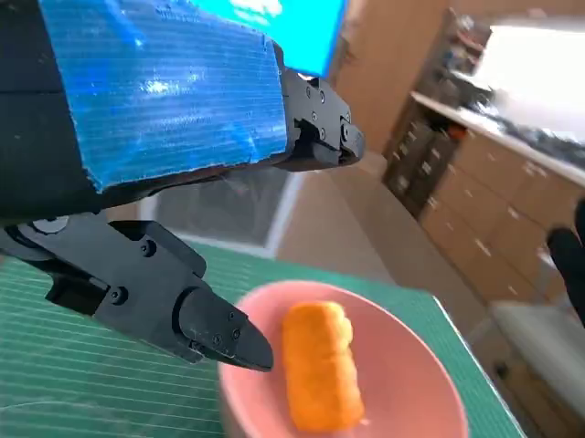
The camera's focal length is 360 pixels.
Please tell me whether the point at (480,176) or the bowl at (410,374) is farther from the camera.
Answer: the point at (480,176)
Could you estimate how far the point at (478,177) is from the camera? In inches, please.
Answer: approximately 89 in
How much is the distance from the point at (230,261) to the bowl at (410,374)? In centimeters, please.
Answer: approximately 28 cm
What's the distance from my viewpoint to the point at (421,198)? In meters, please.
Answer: approximately 2.89 m
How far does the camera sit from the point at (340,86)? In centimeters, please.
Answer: approximately 332 cm
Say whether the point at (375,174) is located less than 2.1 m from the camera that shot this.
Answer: no
